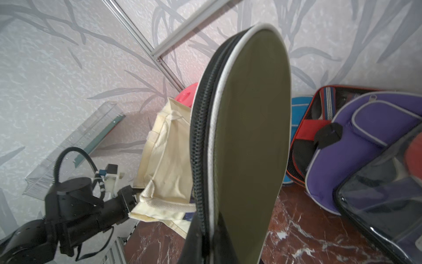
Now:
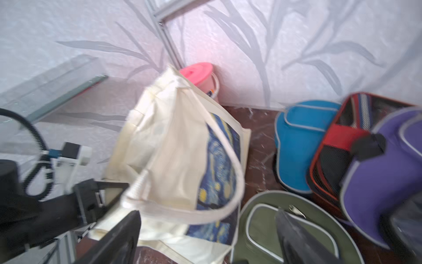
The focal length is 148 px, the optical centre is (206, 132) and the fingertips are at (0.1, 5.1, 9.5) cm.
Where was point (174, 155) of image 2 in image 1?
[170, 169]
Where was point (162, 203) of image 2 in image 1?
[163, 199]
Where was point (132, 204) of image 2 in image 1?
[144, 200]
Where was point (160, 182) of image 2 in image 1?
[161, 186]
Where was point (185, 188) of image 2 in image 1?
[180, 189]
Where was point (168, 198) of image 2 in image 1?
[168, 196]
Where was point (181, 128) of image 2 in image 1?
[175, 149]
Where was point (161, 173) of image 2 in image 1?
[161, 181]
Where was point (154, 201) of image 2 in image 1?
[158, 198]
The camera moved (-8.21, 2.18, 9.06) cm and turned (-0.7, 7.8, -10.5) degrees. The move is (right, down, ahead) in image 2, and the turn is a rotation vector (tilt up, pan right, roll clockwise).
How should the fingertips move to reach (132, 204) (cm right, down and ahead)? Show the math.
In image 1: (144, 200)
Lens distortion: small
Without the rotation = (144, 200) rotated by (0.7, -7.8, 10.5) degrees = (107, 188)
Shift in x = 107 - 132 = -25 px
Pixels from centre = 107 - 206 = -99 px
Depth = (focal length × move right - pixels from centre × move ahead) / shift = (148 × (-8.21) - (-99) × 9.06) / (-25) = (-1215.08 - (-896.94)) / (-25) = -318.14 / (-25) = 12.7 cm
Right of the camera ≈ -6.3 cm
Down from the camera ≈ 5.7 cm
Offset = (right, down, depth) - fingertips = (-6.3, 5.7, 12.7) - (0.1, 5.1, 9.5) = (-6.4, 0.6, 3.2) cm
If I closed now, would that point be between the fingertips? no
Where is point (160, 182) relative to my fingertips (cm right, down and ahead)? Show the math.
In image 1: (161, 186)
Lens distortion: small
Without the rotation = (161, 186) rotated by (0.7, -7.8, 10.5) degrees = (129, 176)
Shift in x = 129 - 160 = -31 px
Pixels from centre = 129 - 206 = -77 px
Depth = (focal length × move right - pixels from centre × move ahead) / shift = (148 × (-8.21) - (-77) × 9.06) / (-31) = (-1215.08 - (-697.62)) / (-31) = -517.46 / (-31) = 16.7 cm
Right of the camera ≈ -5.2 cm
Down from the camera ≈ 5.2 cm
Offset = (right, down, depth) - fingertips = (-5.2, 5.2, 16.7) - (0.1, 5.1, 9.5) = (-5.3, 0.1, 7.2) cm
If I closed now, would that point be between the fingertips? no
